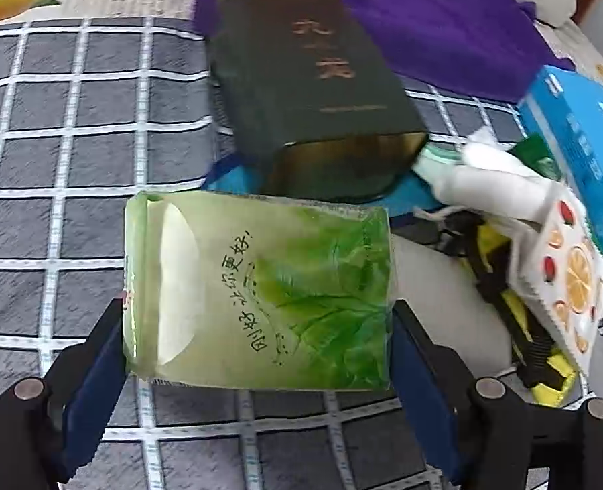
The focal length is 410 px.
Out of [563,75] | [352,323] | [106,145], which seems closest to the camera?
[352,323]

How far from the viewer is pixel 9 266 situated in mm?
158

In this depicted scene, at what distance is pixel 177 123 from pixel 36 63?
10.5 centimetres

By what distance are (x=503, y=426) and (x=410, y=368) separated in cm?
3.2

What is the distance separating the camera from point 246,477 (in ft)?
0.473

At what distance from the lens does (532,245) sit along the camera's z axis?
0.439ft

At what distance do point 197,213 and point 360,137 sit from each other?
89 millimetres

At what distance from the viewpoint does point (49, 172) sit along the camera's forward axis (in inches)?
7.20

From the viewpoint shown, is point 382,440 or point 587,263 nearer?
point 587,263

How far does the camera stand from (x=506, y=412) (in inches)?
2.80

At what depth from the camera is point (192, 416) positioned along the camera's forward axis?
15.2cm

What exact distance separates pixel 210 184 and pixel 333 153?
0.211 ft

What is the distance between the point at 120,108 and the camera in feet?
0.678

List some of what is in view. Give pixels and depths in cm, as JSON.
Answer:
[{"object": "white cloth", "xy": [500, 184], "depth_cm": 16.0}, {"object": "blue tissue box", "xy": [600, 163], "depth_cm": 22.8}, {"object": "orange-print sachet", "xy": [567, 271], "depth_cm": 13.7}, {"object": "yellow-and-black strap", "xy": [533, 338], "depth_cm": 15.9}]

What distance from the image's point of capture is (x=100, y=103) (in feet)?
0.671

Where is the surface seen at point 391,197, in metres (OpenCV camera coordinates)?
(0.052, -0.026, 0.232)

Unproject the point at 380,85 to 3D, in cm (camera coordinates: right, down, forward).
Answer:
(3.9, -7.4, 18.2)
